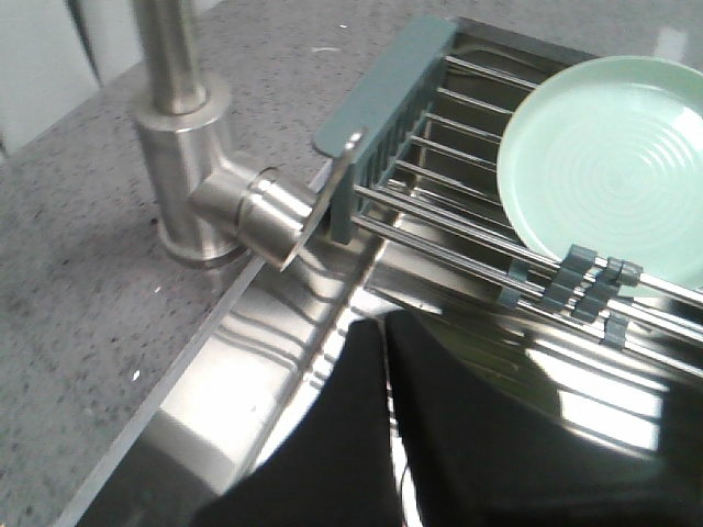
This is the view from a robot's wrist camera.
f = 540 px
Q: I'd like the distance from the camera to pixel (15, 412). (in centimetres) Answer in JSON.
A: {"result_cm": 22.9}
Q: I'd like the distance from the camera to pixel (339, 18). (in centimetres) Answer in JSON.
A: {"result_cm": 47.1}
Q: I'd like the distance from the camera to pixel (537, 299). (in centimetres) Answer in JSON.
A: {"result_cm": 34.4}
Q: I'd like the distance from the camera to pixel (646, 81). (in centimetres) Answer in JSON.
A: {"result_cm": 40.4}
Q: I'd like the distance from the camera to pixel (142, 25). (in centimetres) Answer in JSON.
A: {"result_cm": 19.2}
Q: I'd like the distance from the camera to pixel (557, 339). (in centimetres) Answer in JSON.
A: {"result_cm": 44.4}
